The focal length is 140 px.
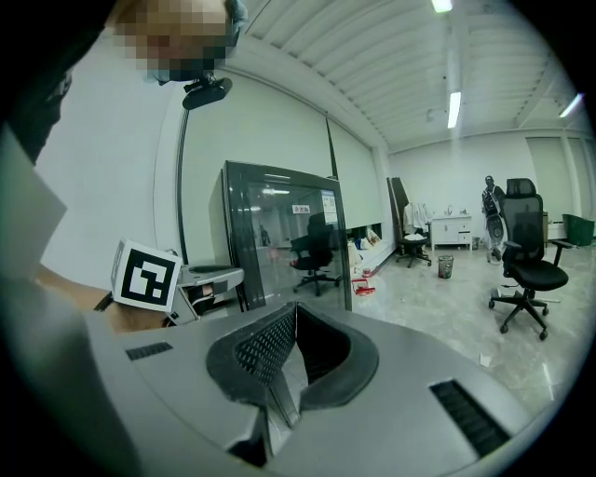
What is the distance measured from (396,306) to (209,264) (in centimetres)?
172.2

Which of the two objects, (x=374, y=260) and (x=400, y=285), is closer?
(x=400, y=285)

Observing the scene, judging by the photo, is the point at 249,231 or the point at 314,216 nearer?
the point at 249,231

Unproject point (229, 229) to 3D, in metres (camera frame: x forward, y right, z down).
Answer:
(0.279, -0.146, -0.013)

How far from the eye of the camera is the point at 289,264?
357 millimetres

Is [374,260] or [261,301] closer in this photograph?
[261,301]

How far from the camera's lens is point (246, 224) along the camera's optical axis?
0.292 m

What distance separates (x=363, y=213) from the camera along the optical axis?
2.335 metres

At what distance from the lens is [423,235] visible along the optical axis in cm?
220.1

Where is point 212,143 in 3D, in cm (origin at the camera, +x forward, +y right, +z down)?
(83.7, -63.7, -68.3)

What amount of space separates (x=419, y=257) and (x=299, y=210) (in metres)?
2.921

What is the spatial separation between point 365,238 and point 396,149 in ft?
10.046

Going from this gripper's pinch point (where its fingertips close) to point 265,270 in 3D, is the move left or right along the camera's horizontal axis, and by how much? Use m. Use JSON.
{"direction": "left", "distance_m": 0.070}

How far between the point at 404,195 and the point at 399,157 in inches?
56.86

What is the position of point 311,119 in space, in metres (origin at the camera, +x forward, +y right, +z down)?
(1.584, 0.173, -1.578)

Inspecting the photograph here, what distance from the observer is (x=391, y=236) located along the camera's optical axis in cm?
286.7

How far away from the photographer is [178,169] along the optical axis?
676 millimetres

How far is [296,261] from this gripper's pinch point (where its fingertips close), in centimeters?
26.5

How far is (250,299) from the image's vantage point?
0.293 metres

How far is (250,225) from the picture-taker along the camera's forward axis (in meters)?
0.298

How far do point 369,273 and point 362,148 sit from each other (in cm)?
280.5

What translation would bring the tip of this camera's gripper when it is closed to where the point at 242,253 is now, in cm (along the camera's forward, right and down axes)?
(18.1, -11.3, -1.5)

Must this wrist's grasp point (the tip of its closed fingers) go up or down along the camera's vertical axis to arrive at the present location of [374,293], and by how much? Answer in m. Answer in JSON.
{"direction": "down", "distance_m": 0.298}

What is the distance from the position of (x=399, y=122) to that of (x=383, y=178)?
1367 mm

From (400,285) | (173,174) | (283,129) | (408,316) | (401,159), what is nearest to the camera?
(173,174)

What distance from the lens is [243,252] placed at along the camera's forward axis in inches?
11.37

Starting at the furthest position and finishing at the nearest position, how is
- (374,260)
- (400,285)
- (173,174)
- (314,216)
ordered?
1. (374,260)
2. (400,285)
3. (173,174)
4. (314,216)
